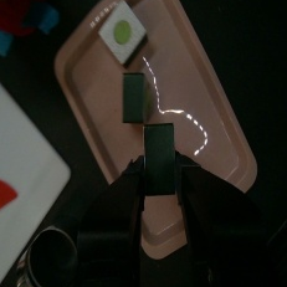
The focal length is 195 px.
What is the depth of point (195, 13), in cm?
21.7
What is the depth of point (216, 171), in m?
0.22
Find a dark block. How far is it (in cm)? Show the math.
Location: (132, 94)
Opposite edges: (123, 98), (144, 98)
Apparent size = 144 − 123 = 21 px
Real size ≈ 2.0 cm
Distance from the camera = focal length × real size / apparent size = 195 × 2.0 / 21 = 18.6 cm
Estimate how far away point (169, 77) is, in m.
0.22
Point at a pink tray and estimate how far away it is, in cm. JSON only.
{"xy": [200, 94], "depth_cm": 22.0}
